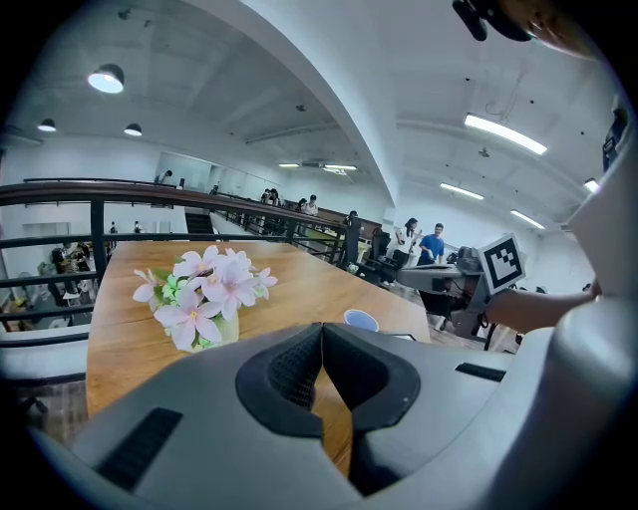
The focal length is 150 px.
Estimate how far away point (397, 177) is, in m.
3.628
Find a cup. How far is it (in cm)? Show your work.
Position in the image: (360, 319)
Edge pixels: (344, 314), (378, 324)
Size in the image = √((378 - 344)² + (324 - 314)²) = 35 px
Physical size ≈ 7.7 cm
Distance from the camera = focal length · physical size / size in the image = 150 · 7.7 / 35 = 33.0 cm
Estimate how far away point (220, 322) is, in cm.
16.2
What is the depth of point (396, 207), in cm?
475.2
